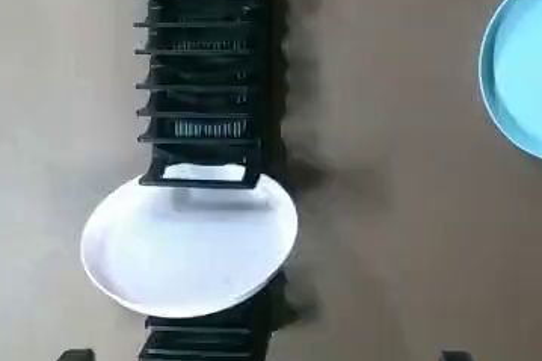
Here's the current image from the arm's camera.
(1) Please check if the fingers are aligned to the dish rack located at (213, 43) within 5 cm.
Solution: no
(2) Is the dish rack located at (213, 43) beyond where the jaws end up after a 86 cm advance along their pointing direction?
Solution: no
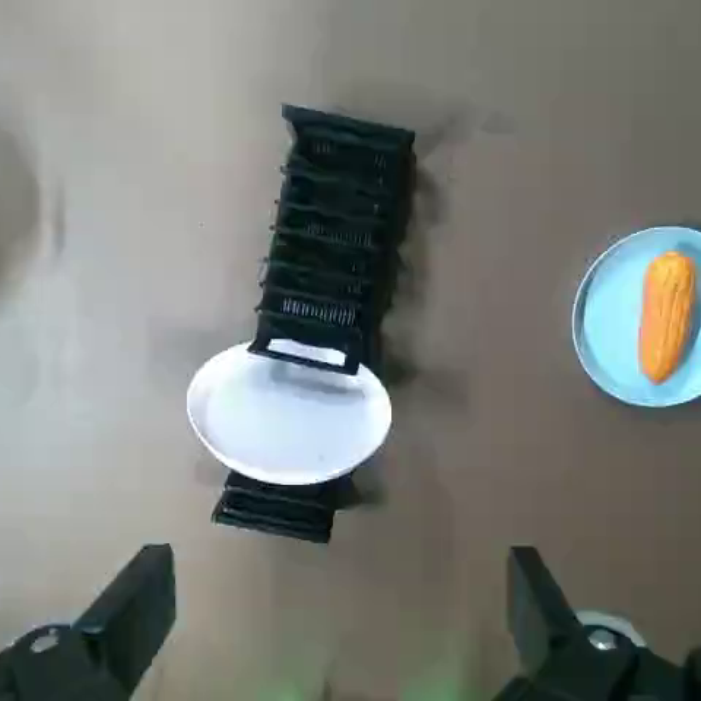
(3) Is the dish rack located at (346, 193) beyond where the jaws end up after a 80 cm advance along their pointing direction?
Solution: no
